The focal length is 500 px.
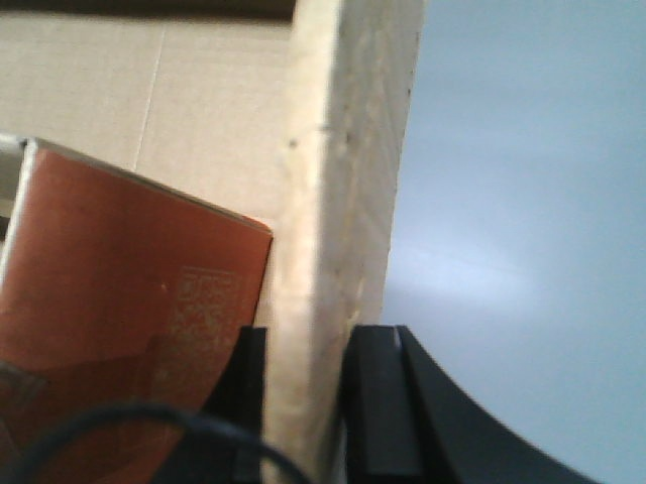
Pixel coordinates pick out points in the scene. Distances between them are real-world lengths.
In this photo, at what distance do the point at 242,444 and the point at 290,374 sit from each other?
0.014 meters

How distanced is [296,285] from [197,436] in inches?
1.16

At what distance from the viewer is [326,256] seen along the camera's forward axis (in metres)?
0.082

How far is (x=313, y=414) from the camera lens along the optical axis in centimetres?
7.7

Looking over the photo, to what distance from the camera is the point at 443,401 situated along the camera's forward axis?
0.269 feet

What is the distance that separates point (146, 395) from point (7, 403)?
65 mm

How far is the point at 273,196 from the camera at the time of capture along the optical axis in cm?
27.7

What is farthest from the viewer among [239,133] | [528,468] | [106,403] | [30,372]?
[239,133]

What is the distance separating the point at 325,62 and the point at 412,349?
5.9 centimetres

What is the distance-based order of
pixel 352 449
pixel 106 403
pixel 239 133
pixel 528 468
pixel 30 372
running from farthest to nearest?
pixel 239 133
pixel 106 403
pixel 30 372
pixel 352 449
pixel 528 468

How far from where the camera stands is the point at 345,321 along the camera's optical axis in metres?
0.102

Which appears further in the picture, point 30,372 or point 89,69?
point 89,69

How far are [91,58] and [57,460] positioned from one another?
243 millimetres

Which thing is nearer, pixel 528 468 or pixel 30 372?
pixel 528 468

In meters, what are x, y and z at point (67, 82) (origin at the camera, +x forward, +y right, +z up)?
(0.310, -0.159, 0.090)

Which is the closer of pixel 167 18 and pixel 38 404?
pixel 38 404

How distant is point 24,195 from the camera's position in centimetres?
12.4

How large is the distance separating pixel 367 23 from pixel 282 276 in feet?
0.175

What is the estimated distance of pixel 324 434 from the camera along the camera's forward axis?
86mm

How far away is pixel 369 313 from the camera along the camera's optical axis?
6.03 inches

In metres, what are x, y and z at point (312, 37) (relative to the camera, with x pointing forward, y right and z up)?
(0.078, -0.002, 0.030)

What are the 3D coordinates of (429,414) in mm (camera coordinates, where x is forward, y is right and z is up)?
(78, 16, -29)

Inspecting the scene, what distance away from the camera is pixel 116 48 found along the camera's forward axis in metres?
0.307
